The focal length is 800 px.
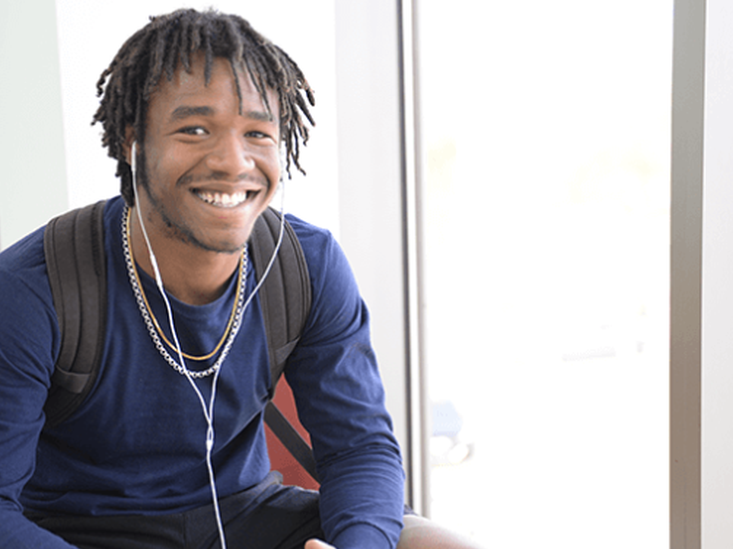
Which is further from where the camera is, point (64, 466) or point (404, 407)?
point (404, 407)

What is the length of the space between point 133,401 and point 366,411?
334 millimetres

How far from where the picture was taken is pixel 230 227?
1.06m

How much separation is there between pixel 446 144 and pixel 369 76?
0.80 feet

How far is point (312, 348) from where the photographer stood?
46.8 inches

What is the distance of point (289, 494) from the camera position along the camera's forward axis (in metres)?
1.20

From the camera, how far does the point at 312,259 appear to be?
1.18 meters

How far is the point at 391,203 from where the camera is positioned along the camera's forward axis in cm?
195

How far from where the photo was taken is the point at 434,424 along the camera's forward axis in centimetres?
204

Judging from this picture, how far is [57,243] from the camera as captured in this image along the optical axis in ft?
3.42

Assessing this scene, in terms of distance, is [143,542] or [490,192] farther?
[490,192]

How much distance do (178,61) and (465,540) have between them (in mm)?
733

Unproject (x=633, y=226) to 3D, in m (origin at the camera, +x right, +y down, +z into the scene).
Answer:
(0.50, -0.09, 1.51)

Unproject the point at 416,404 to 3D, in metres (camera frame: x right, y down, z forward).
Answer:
(0.12, 0.32, 1.97)

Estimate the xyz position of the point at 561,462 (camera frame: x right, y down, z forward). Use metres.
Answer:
(0.45, 0.43, 1.85)

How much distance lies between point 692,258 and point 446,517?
109 cm

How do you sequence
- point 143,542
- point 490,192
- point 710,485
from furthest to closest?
point 490,192 → point 710,485 → point 143,542

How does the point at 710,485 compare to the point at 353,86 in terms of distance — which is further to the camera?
the point at 353,86

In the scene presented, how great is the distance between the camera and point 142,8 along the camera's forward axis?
178 cm

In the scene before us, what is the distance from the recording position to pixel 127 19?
177 centimetres

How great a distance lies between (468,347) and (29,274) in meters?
1.21

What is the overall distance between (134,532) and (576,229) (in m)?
1.06

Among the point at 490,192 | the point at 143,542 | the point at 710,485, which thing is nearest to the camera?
the point at 143,542
